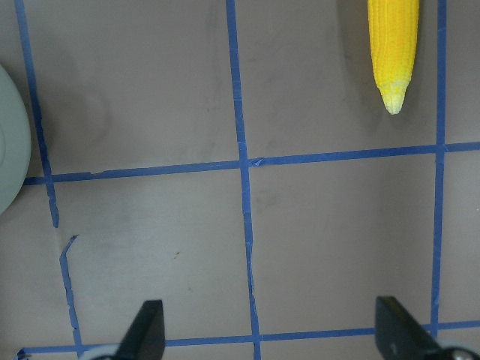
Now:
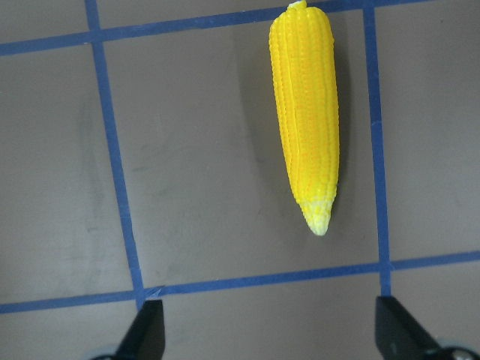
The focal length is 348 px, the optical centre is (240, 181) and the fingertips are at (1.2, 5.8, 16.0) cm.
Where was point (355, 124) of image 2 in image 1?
[425, 27]
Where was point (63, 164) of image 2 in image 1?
[193, 55]
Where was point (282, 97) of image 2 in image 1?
out of view
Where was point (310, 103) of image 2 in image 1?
[400, 0]
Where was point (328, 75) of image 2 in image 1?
out of view
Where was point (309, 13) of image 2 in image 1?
out of view
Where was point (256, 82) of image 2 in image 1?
out of view
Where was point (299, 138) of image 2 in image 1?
[389, 28]
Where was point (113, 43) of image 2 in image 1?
out of view
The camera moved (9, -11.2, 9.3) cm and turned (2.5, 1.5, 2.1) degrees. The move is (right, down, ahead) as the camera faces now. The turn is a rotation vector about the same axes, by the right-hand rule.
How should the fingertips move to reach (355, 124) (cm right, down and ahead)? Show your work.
Match in image 1: (425, 27)
Lens distortion: small
With the camera's turn undone = (425, 27) rotated by (-2.5, -1.5, -2.1) degrees = (405, 40)
Disparity in y = 40 - 124 = -84 px
Pixels from centre = 40 - 181 = -141 px
Depth = (focal length * move down - pixels from centre * move ahead) / disparity = (348 * (-11.2) - (-141) * 9.3) / (-84) = (-3897.6 - (-1311.3)) / (-84) = -2586.3 / (-84) = 30.8 cm
Right of the camera = (x - centre x) * depth / focal length = (355 - 240) * 30.8 / 348 = 10.2 cm
Down from the camera = (y - centre y) * depth / focal length = (124 - 181) * 30.8 / 348 = -5.0 cm
Offset = (right, down, depth) - fingertips = (10.2, -5.0, 30.8) - (1.2, 5.8, 16.0) = (9.0, -10.8, 14.8) cm
Between the fingers? no
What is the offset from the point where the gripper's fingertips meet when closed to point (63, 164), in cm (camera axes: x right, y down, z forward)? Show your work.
Match in image 1: (193, 55)
Lens distortion: small
With the camera's turn undone = (193, 55) rotated by (-2.5, -1.5, -2.1) degrees = (180, 73)
Disparity in x = 180 - 63 = 117 px
Pixels from centre = 180 - 240 = -60 px
Depth = (focal length * move right - pixels from centre * move ahead) / disparity = (348 * 9 - (-60) * 9.3) / 117 = (3132 - (-558)) / 117 = 3690 / 117 = 31.5 cm
Right of the camera = (x - centre x) * depth / focal length = (63 - 240) * 31.5 / 348 = -16.0 cm
Down from the camera = (y - centre y) * depth / focal length = (164 - 181) * 31.5 / 348 = -1.5 cm
Offset = (right, down, depth) - fingertips = (-16.0, -1.5, 31.5) - (1.2, 5.8, 16.0) = (-17.2, -7.3, 15.5) cm
Between the fingers? no
